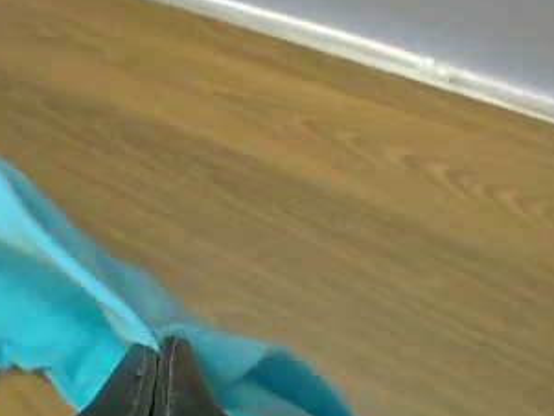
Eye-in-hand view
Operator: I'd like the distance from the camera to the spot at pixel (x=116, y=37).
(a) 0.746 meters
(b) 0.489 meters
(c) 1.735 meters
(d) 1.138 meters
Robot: (a) 0.746 meters
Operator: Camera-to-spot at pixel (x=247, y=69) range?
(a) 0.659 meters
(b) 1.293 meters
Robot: (a) 0.659 meters
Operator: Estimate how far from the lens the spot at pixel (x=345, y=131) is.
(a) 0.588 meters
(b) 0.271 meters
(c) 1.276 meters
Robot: (a) 0.588 meters
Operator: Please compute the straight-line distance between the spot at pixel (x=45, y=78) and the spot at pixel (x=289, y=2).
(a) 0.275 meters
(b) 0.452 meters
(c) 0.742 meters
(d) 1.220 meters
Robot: (a) 0.275 meters
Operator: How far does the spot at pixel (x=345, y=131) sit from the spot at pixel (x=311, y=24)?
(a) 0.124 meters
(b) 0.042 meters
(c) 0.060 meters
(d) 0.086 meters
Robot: (a) 0.124 meters
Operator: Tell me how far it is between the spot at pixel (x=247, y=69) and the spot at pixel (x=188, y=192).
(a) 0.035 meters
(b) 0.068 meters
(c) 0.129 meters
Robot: (c) 0.129 meters
